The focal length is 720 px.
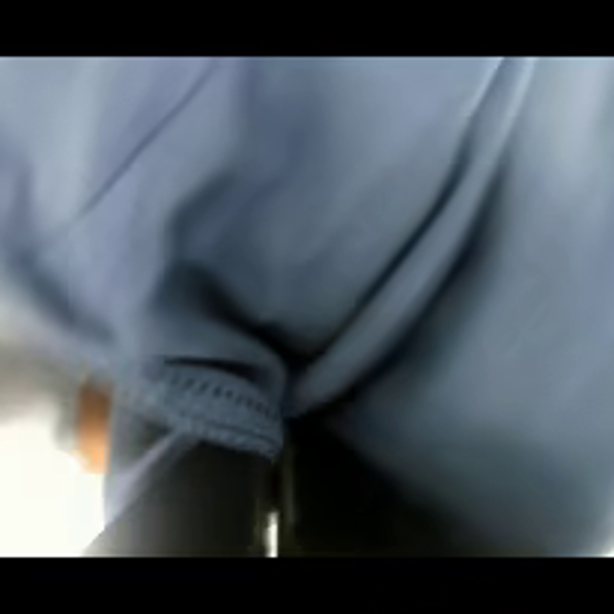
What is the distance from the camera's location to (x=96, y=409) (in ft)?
0.523

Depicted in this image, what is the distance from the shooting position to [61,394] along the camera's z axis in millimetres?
154

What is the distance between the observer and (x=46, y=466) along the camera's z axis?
0.157 metres

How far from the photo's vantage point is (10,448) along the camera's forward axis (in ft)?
0.492

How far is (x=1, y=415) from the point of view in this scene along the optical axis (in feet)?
0.481

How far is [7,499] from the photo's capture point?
0.501ft
